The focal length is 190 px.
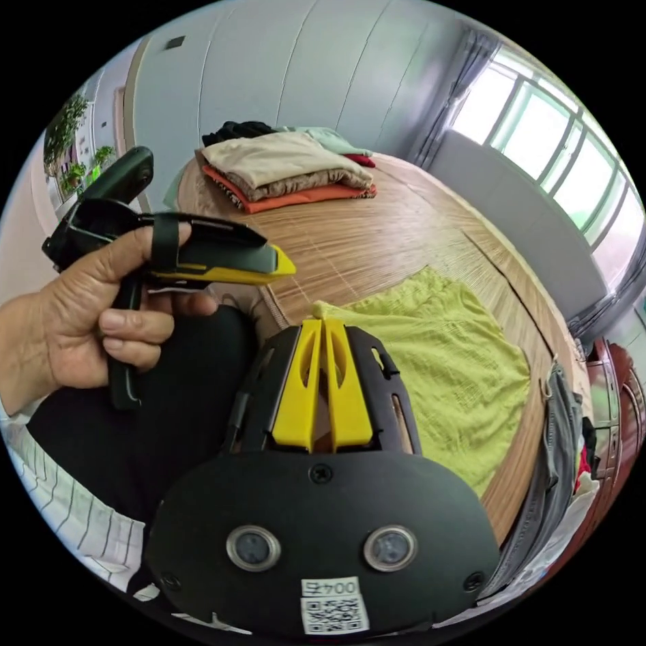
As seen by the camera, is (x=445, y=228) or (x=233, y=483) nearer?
(x=233, y=483)

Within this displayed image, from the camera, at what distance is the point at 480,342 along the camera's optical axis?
0.25m

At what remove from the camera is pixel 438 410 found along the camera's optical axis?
17.0 cm

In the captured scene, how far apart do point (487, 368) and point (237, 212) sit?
51.8 cm

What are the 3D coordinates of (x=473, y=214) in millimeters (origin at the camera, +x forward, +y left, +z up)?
(914, -1003, 738)

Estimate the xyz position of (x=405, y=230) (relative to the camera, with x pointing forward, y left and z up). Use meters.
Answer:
(0.428, -0.209, 0.236)

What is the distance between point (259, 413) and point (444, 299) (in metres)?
0.32

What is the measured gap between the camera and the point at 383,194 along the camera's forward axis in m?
0.54

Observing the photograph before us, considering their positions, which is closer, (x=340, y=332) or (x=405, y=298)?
(x=340, y=332)

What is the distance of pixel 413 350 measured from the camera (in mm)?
208

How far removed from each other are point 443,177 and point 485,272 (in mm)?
2077

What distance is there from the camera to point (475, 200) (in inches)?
54.37

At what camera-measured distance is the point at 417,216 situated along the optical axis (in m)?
0.51

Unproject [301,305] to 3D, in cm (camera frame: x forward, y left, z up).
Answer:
(23.7, 2.7, 2.2)

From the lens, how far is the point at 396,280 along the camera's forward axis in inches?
12.11

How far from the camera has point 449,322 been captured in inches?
10.07

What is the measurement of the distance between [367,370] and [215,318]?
20.3cm

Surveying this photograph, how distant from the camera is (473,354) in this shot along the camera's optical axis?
0.23 metres

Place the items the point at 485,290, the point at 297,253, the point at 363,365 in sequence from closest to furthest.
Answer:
the point at 363,365, the point at 297,253, the point at 485,290

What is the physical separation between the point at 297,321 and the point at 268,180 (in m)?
0.28

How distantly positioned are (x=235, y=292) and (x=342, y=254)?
182 mm

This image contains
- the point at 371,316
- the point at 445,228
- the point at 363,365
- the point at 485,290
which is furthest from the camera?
the point at 445,228
